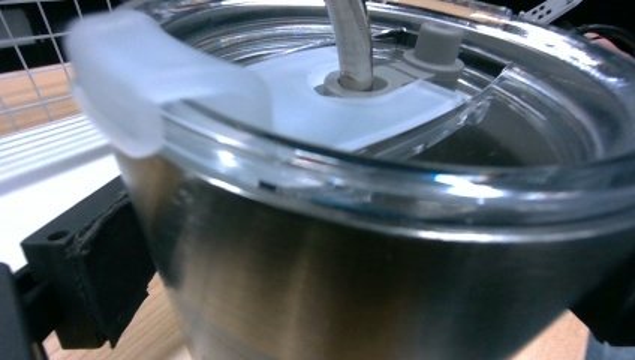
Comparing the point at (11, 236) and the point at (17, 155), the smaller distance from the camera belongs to the point at (11, 236).
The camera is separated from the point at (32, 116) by 12.4 inches.
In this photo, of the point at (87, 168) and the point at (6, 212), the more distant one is the point at (87, 168).
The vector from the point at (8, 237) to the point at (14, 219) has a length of 0.6 inches.
